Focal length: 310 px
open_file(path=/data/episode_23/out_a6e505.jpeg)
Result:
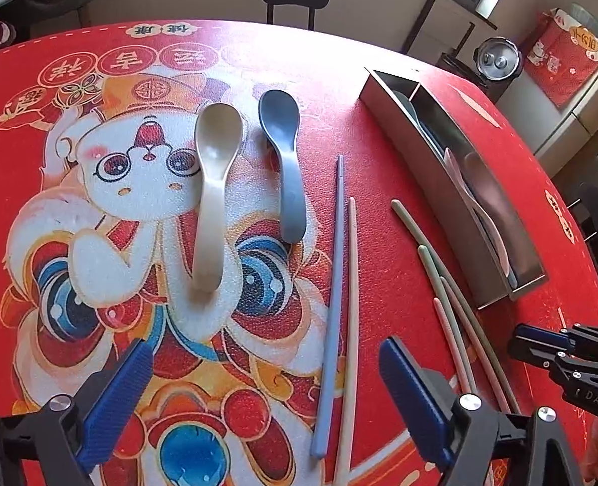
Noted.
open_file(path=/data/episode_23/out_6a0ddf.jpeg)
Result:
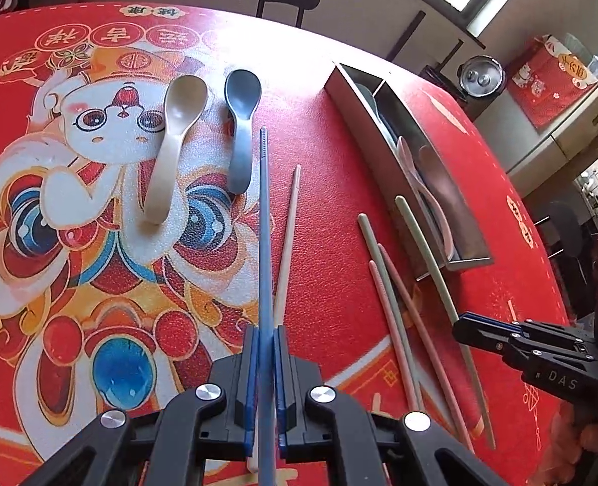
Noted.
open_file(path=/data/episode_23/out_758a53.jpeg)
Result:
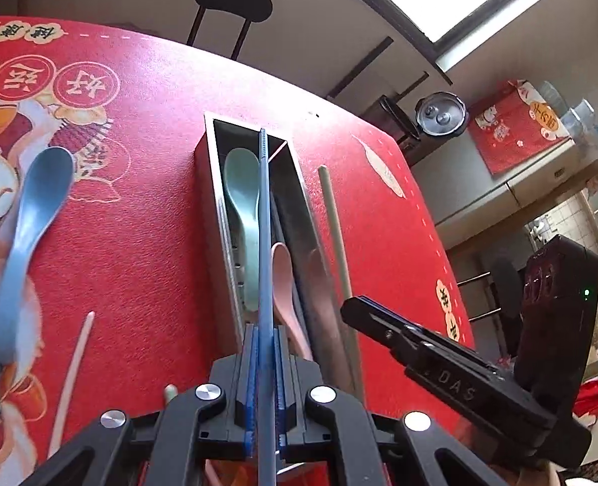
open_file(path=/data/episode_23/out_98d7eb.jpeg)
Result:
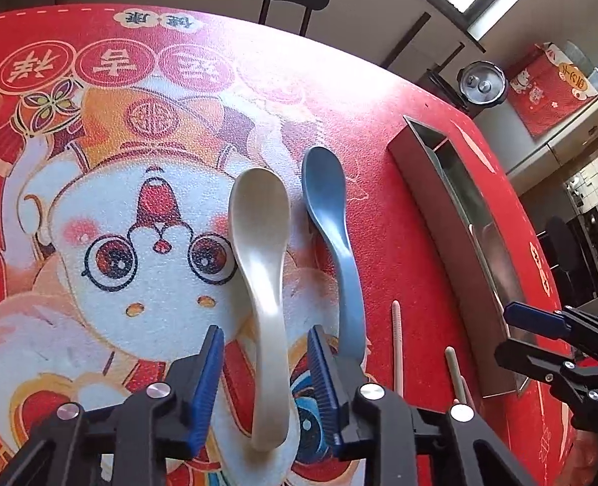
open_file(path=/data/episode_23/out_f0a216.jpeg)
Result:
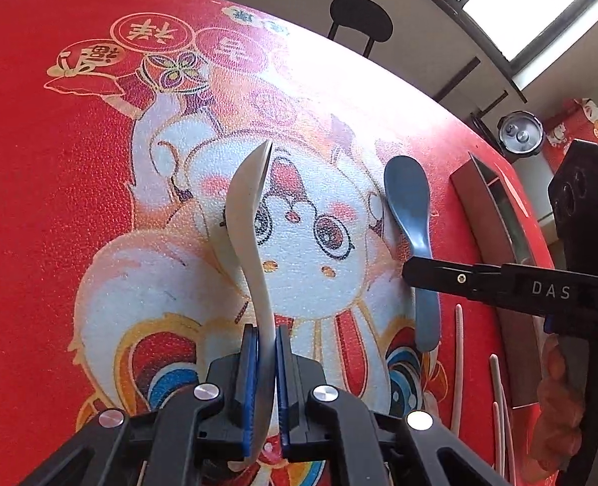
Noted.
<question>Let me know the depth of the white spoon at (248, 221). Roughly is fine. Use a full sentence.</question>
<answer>The depth of the white spoon at (248, 221) is 13 cm.</answer>
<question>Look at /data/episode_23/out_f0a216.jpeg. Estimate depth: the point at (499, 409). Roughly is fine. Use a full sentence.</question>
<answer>Looking through the camera, the point at (499, 409) is about 20 cm away.</answer>
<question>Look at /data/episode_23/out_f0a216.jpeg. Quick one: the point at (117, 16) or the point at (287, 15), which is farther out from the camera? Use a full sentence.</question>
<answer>Of the point at (287, 15) and the point at (117, 16), the more distant from the viewpoint is the point at (287, 15).</answer>
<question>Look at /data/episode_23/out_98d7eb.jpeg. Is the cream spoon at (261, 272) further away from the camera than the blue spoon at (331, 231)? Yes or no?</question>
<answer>no</answer>
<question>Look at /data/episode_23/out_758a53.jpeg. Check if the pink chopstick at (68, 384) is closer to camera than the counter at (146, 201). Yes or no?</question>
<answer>yes</answer>
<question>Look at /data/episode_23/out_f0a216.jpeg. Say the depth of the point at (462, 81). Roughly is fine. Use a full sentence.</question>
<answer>From the lens, the point at (462, 81) is about 122 cm away.</answer>
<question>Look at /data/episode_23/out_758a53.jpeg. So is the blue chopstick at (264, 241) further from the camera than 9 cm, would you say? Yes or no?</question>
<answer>yes</answer>
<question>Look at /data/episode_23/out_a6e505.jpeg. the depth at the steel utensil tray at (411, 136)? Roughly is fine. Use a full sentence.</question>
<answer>From where the picture was taken, the steel utensil tray at (411, 136) is about 27 cm away.</answer>
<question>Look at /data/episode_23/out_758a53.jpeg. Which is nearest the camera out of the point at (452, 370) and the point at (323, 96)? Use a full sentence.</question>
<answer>Weighing the point at (452, 370) against the point at (323, 96) for camera distance, the nearer is the point at (452, 370).</answer>
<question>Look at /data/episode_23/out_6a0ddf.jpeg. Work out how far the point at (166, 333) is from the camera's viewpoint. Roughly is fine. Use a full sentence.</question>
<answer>The point at (166, 333) is at a depth of 15 cm.</answer>
